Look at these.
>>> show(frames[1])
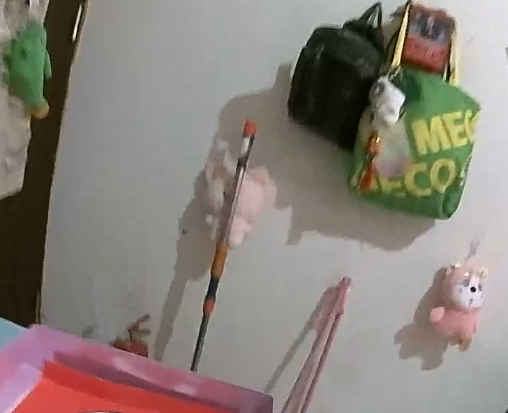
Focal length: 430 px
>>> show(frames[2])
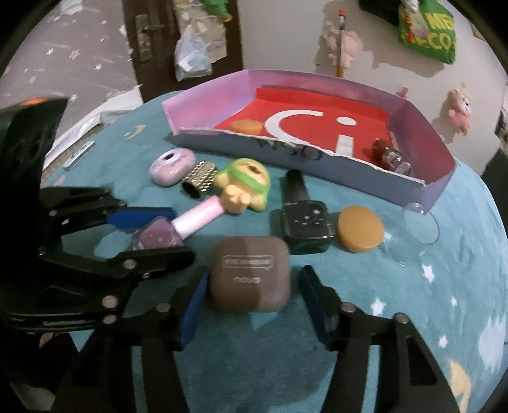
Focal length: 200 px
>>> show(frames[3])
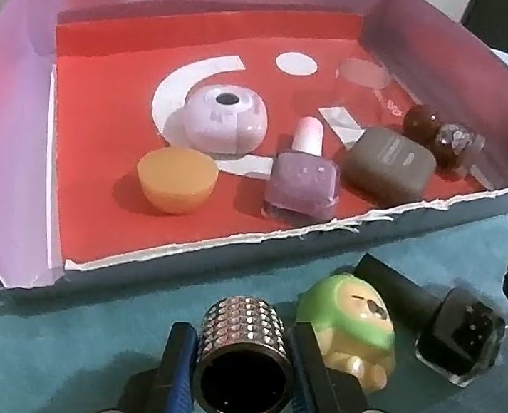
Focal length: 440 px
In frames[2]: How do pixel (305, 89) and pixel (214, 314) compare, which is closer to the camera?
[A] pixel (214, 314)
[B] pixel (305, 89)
A
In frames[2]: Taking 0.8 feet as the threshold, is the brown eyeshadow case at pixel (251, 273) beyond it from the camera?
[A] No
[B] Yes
A
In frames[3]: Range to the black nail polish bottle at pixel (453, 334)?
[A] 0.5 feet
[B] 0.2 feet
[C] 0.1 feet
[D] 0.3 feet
A
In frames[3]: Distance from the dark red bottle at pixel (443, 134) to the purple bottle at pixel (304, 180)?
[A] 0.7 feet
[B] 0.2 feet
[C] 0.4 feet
C
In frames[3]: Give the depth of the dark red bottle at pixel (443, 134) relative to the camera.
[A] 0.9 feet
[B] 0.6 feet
A
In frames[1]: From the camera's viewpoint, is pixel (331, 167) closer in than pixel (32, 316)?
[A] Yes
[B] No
A
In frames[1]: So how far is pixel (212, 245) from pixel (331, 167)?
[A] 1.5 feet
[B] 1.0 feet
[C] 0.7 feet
A
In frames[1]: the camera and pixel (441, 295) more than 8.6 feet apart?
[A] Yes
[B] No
B
